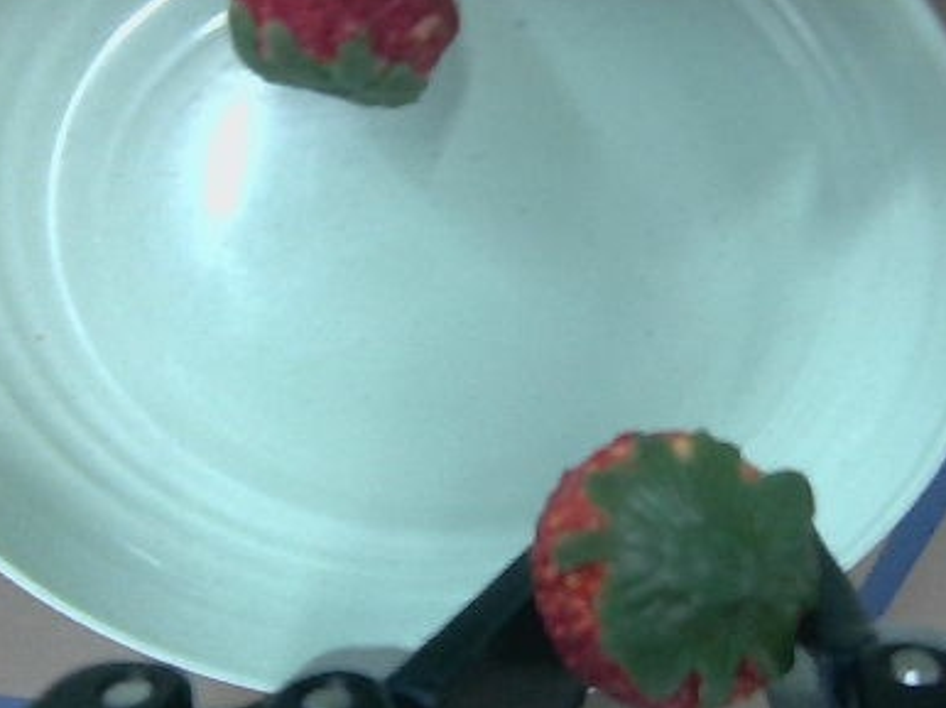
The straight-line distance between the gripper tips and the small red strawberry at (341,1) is 9 cm.
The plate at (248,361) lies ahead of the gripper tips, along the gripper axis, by 6 cm.
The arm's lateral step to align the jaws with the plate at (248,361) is 8 cm to the left.
